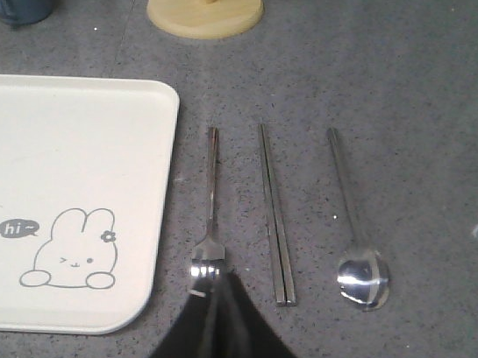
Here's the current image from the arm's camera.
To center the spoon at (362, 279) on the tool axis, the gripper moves 10.5 cm right and 9.8 cm down.
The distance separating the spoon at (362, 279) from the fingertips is 22.3 cm.
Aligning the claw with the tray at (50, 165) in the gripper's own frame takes 14.5 cm left and 4.2 cm down.
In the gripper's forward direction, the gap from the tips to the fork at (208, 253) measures 19.0 cm.
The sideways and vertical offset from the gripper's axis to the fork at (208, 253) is 0.6 cm left and 8.7 cm down.
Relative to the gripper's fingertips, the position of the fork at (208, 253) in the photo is higher.
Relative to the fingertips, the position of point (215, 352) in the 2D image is lower.
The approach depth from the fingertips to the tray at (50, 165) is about 26.5 cm.
